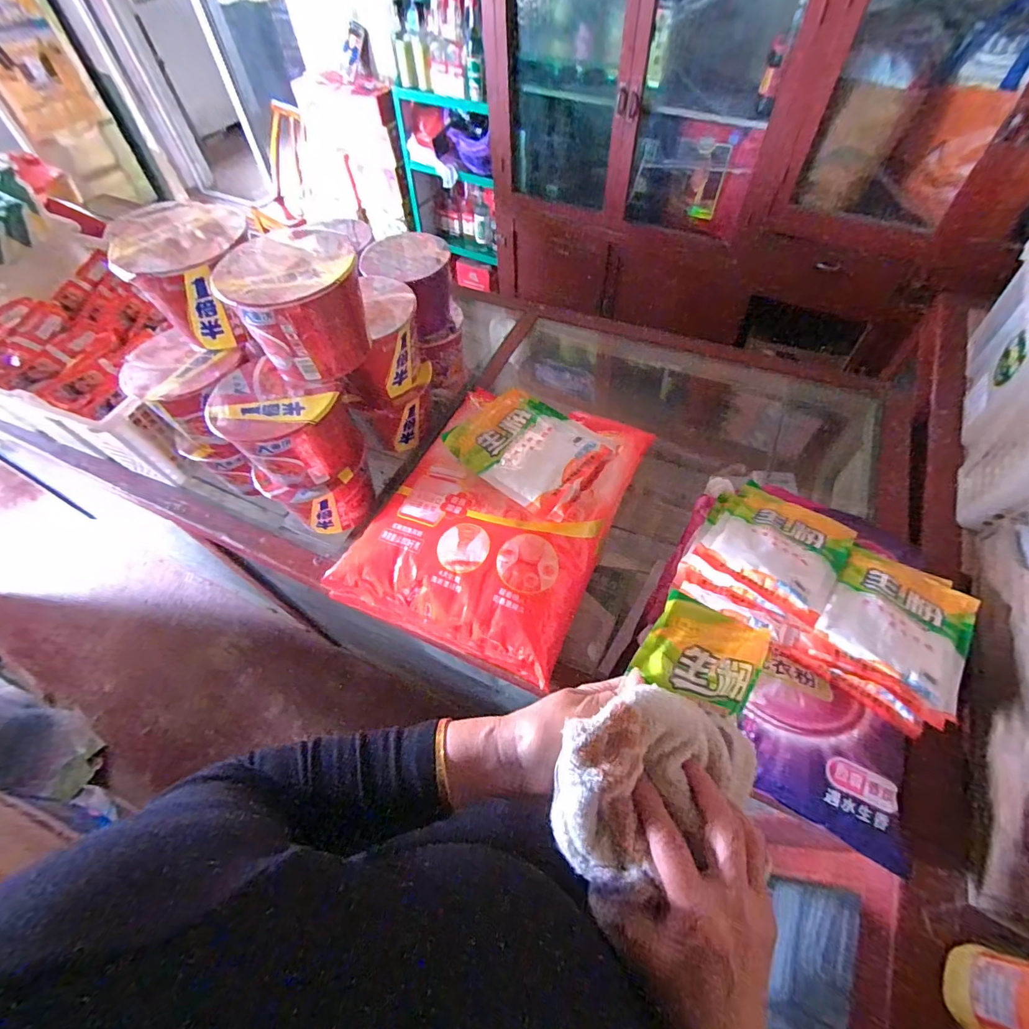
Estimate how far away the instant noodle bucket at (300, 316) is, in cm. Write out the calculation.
Edges: (212, 292), (360, 292)
Real size ≈ 16.3 cm
Size in the image = 360 − 212 = 148 px
Focal length ≈ 470 px
Depth = focal length × real size ÷ size in the image = 470 × 16.3 ÷ 148 = 51.8 cm
